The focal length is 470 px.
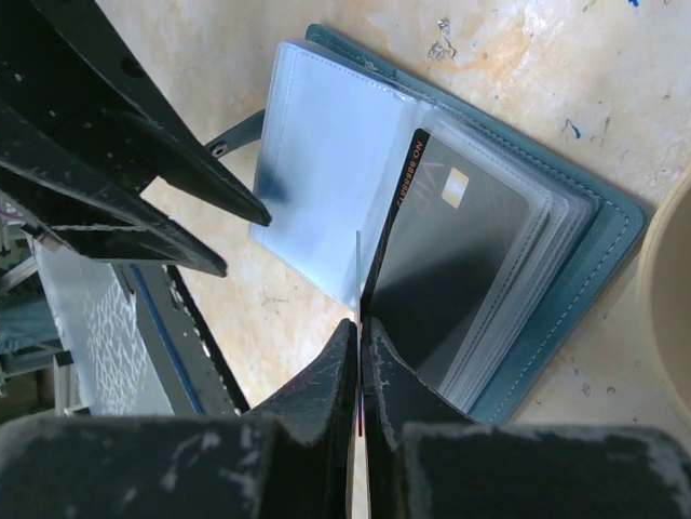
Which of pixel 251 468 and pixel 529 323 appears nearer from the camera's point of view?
pixel 251 468

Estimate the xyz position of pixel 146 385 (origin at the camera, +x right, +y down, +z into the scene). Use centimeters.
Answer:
(-21.0, 13.4, 50.5)

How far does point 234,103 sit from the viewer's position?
27.8cm

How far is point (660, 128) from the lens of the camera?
0.371 feet

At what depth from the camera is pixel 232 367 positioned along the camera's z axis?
34.3 centimetres

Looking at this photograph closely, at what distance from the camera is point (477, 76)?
15.1 cm

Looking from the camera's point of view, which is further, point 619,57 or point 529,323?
point 529,323

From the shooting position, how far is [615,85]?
12.0 cm

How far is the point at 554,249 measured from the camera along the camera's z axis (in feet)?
0.41

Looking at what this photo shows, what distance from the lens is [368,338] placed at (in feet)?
0.40

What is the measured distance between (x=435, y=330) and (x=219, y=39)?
0.724ft

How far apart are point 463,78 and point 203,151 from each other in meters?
0.11

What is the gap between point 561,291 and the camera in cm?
13.3

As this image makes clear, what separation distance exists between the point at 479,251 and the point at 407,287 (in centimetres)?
3.6

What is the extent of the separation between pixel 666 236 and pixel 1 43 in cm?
22.0

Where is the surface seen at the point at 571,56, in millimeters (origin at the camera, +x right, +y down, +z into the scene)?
(64, -57, 127)

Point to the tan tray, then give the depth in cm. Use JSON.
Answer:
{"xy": [682, 324], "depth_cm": 8.9}

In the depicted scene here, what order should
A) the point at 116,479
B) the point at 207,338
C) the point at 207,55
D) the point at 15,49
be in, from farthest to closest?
the point at 207,338, the point at 207,55, the point at 15,49, the point at 116,479
